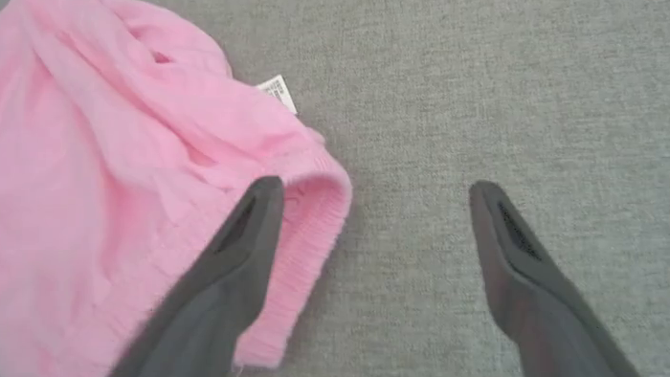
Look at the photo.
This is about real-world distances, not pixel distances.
Estimate the distance that separates the point at x=365, y=80 and the point at x=285, y=95.
Answer: Taking depth into account, the point at x=365, y=80 and the point at x=285, y=95 are 3.7cm apart.
Estimate the distance that separates the point at x=643, y=154 and the point at x=542, y=296.
Answer: Taking depth into account, the point at x=643, y=154 and the point at x=542, y=296 are 10.6cm apart.
Estimate the distance that separates the point at x=626, y=37 and the point at x=313, y=202.
Answer: Taking depth into account, the point at x=626, y=37 and the point at x=313, y=202 are 13.3cm apart.
What's the distance to the point at x=285, y=95 from the camera position?
Answer: The point at x=285, y=95 has a depth from the camera of 21.3cm.
The point at x=542, y=296 — depth?
Answer: Along the camera's viewing axis, the point at x=542, y=296 is 7.8cm out.
